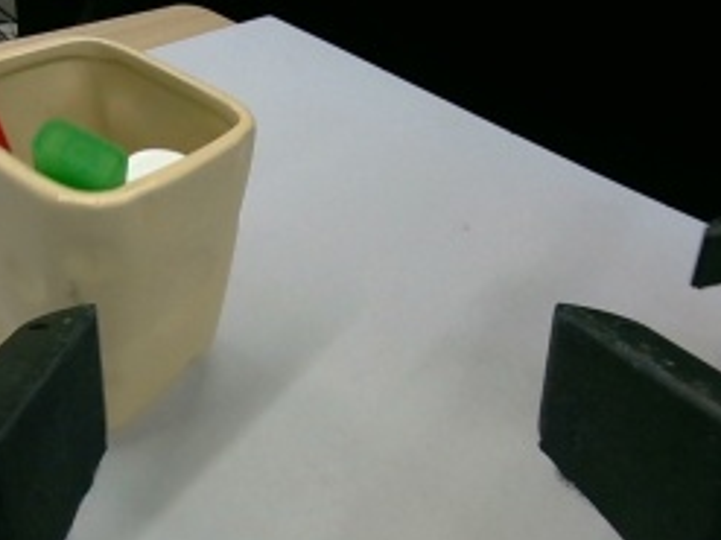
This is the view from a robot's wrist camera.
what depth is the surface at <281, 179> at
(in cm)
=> About 39.1 centimeters
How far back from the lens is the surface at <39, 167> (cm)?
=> About 15.7 centimeters
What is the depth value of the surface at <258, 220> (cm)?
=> About 35.4 centimeters
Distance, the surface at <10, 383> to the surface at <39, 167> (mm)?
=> About 106 millimeters
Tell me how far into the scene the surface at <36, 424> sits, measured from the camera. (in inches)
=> About 2.7 inches
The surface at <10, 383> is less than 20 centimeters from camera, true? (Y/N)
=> Y
